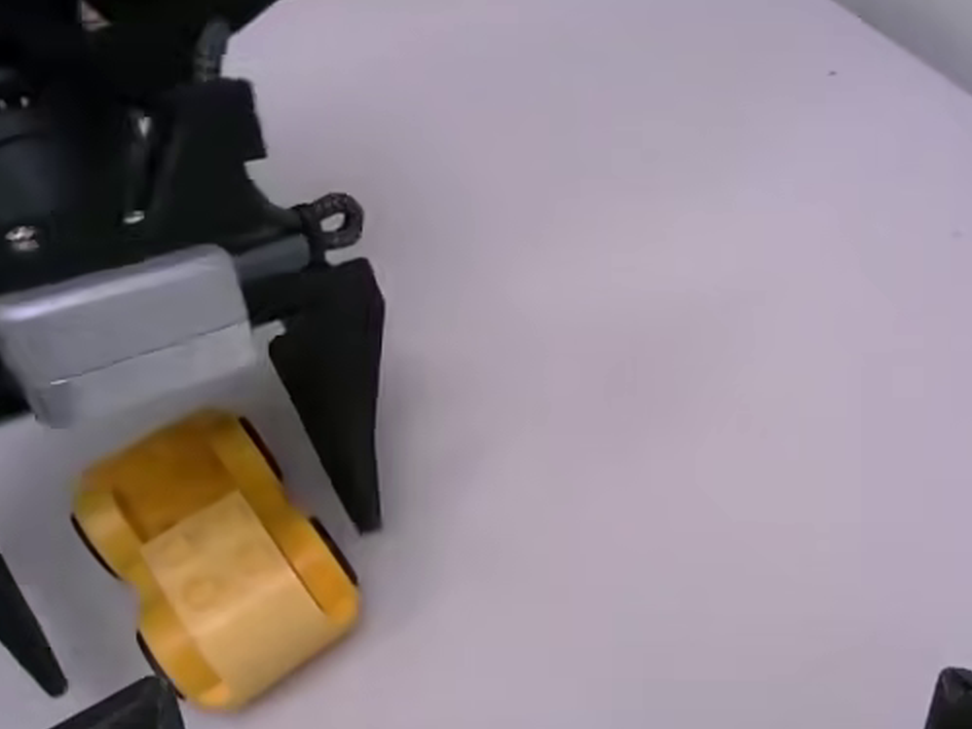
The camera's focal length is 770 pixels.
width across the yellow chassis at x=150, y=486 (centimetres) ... 5.1
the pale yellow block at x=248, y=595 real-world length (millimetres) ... 52
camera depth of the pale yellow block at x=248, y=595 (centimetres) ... 21.1
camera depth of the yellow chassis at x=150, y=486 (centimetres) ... 23.7
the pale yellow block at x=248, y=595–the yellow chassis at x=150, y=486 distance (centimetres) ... 5.7
